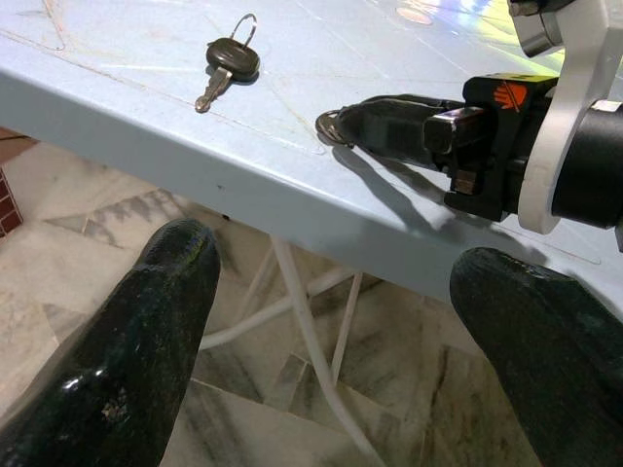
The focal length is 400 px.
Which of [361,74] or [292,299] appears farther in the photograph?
[292,299]

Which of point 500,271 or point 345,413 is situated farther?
point 345,413

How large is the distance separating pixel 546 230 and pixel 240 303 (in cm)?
82.5

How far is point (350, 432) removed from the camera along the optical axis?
2.527ft

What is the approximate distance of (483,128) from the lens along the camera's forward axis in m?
0.150

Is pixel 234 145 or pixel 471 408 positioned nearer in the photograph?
pixel 234 145

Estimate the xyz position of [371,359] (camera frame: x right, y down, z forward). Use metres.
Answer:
(0.139, 0.298, 0.918)

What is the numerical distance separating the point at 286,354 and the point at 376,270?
0.714m

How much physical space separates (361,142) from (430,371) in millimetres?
850

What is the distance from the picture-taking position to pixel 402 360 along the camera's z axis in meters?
0.931

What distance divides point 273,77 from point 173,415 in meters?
0.244

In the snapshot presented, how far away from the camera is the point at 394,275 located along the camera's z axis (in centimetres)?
21.5

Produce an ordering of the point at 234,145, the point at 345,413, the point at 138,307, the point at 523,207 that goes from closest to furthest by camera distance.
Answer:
the point at 138,307 → the point at 523,207 → the point at 234,145 → the point at 345,413

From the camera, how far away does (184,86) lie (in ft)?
0.774

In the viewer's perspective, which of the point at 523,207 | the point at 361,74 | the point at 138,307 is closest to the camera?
the point at 138,307

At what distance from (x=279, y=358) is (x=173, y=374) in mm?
843

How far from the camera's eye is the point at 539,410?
69mm

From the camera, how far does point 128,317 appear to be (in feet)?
0.200

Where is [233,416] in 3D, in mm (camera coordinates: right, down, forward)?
(-160, 378, 802)

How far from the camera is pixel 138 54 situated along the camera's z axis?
0.247 m

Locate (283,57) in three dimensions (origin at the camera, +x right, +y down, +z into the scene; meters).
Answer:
(-0.021, -0.131, 0.296)

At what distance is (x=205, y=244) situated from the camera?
9.0cm

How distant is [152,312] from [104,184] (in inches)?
44.73
